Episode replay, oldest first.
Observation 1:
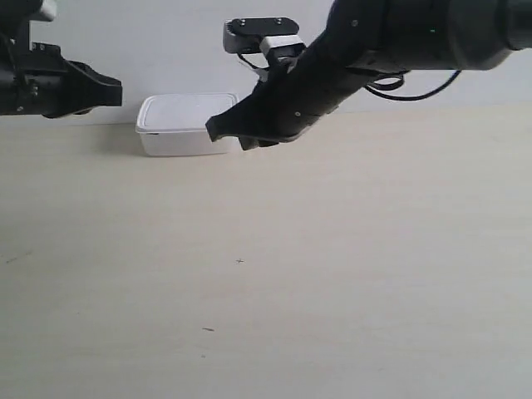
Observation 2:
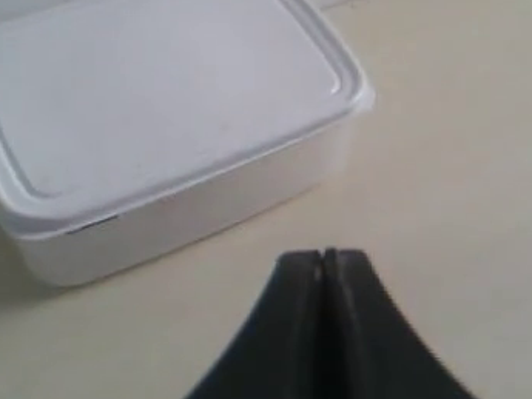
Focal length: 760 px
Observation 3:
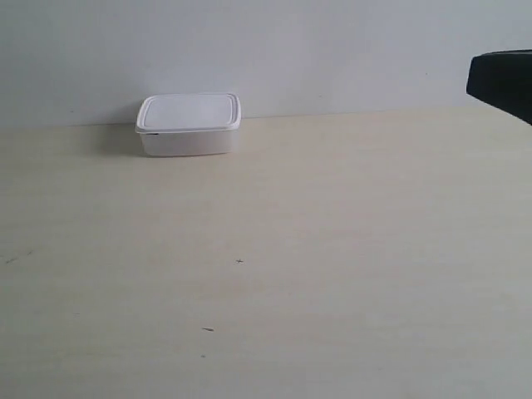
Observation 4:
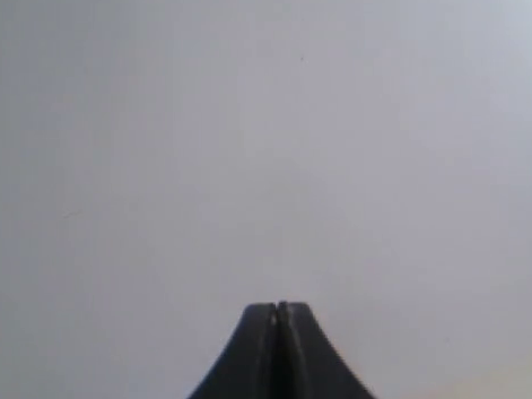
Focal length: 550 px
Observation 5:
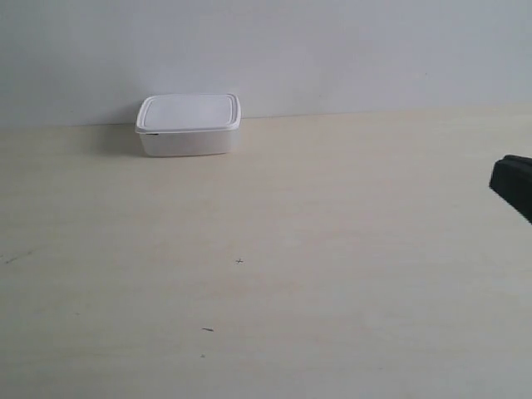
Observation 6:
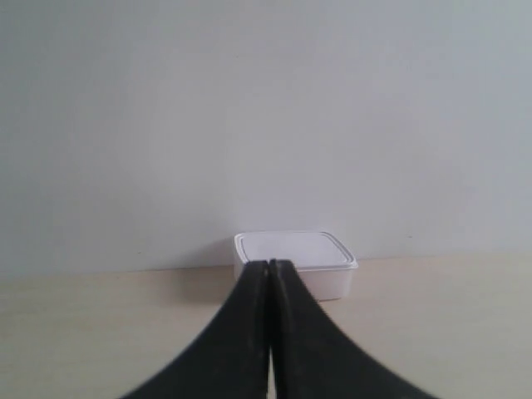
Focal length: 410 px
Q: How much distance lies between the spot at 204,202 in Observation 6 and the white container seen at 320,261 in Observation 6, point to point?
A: About 21.0 centimetres
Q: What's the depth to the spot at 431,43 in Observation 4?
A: About 77.6 centimetres
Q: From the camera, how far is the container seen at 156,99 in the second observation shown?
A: About 36.5 centimetres
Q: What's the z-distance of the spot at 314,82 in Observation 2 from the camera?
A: About 37.8 centimetres
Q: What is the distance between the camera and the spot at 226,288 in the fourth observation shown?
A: About 70.7 centimetres
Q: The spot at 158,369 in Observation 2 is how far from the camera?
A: About 35.8 centimetres
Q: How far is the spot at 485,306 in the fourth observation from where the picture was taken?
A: About 93.7 centimetres
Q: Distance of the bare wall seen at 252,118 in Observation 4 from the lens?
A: About 67.6 centimetres
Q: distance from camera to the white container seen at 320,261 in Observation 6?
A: About 62.6 centimetres
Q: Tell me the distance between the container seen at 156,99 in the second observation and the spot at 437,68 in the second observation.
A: About 20.5 centimetres
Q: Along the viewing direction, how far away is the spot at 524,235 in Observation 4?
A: About 94.6 centimetres
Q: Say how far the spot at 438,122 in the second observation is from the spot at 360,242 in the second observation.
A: About 10.4 centimetres
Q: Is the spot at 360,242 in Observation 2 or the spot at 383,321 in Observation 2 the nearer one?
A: The spot at 383,321 in Observation 2
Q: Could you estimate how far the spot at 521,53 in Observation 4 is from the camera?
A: About 85.8 centimetres
